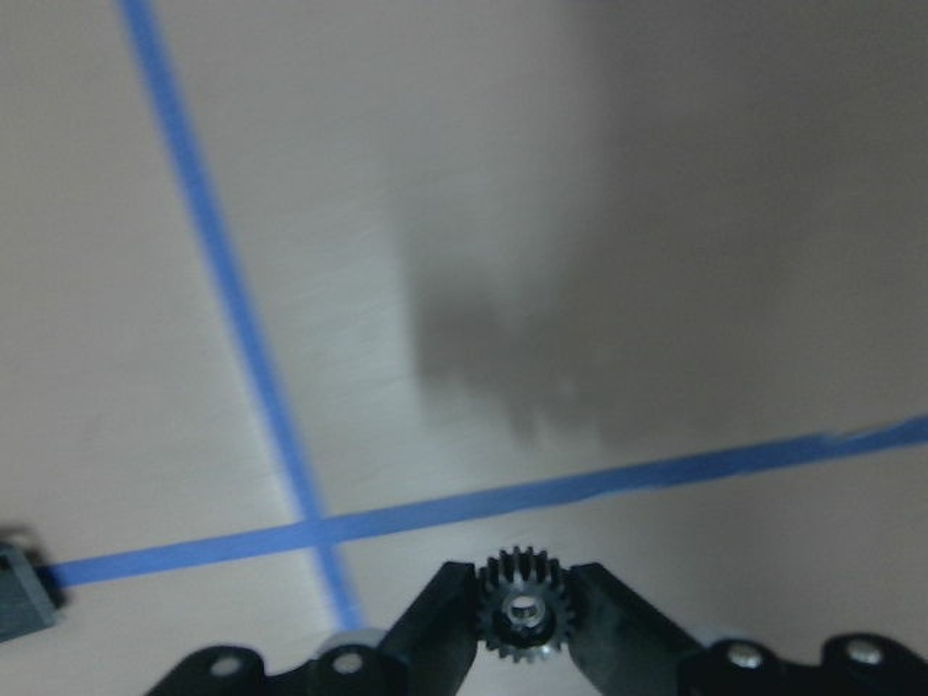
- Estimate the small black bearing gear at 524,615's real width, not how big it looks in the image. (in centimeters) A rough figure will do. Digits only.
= 2
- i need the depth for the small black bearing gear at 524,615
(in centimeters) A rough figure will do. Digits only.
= 14
